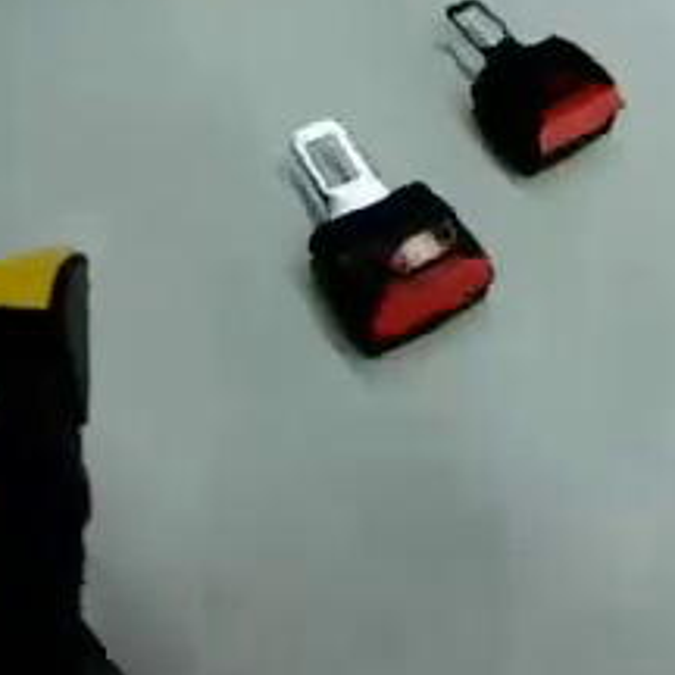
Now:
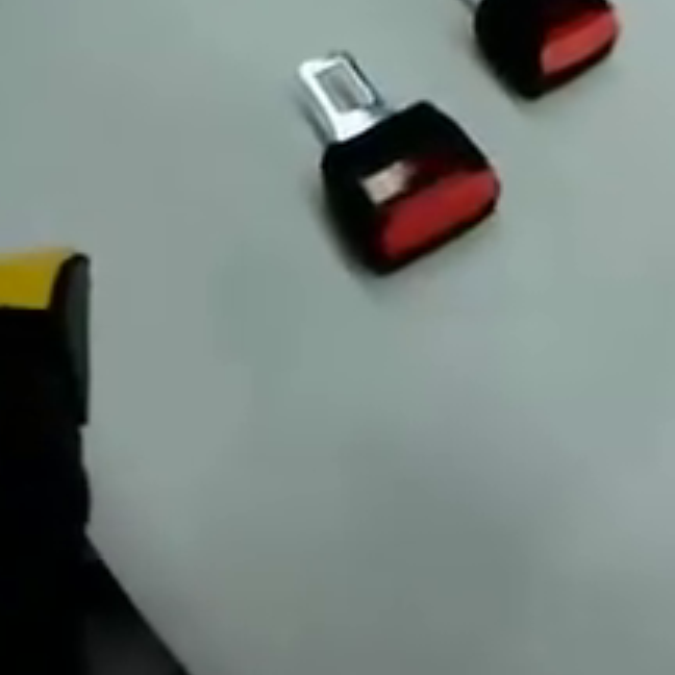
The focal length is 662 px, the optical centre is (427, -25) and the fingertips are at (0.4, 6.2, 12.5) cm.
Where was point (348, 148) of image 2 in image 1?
[338, 227]
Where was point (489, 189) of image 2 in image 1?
[482, 274]
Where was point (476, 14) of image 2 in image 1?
[474, 84]
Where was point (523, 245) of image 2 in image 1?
[519, 327]
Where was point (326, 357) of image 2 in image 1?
[316, 440]
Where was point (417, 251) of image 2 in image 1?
[407, 335]
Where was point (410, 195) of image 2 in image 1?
[401, 278]
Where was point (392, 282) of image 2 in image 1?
[382, 364]
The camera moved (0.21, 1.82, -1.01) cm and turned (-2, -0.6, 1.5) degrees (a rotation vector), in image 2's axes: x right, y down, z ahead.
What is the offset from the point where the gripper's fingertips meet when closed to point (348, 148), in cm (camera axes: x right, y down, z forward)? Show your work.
Same point in image 1: (338, 227)
Lens distortion: too large to triangulate
Estimated depth ≈ 22.0 cm
Right of the camera ≈ -2.7 cm
Down from the camera ≈ 5.9 cm
Offset = (right, down, depth) - fingertips = (-2.7, 5.9, 22.0) - (0.4, 6.2, 12.5) = (-3.1, -0.3, 9.5) cm
Between the fingers? no
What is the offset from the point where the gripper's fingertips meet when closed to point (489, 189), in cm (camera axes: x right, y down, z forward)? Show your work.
Same point in image 1: (482, 274)
Lens distortion: too large to triangulate
Estimated depth ≈ 21.7 cm
Right of the camera ≈ 2.1 cm
Down from the camera ≈ 7.3 cm
Offset = (right, down, depth) - fingertips = (2.1, 7.3, 21.7) - (0.4, 6.2, 12.5) = (1.7, 1.1, 9.2) cm
Between the fingers? no
